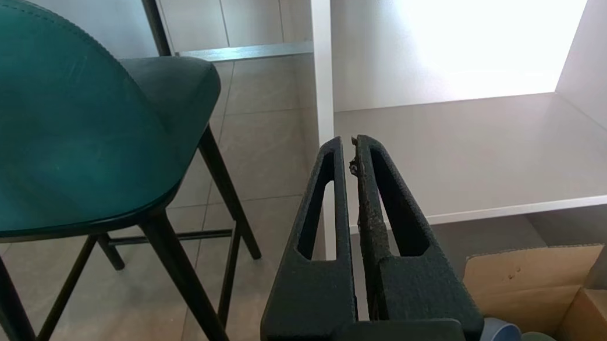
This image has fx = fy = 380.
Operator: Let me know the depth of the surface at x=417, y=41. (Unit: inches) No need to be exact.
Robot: about 28in
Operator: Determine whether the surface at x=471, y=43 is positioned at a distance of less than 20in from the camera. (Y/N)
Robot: N
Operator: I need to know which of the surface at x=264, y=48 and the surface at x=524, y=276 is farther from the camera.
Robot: the surface at x=264, y=48
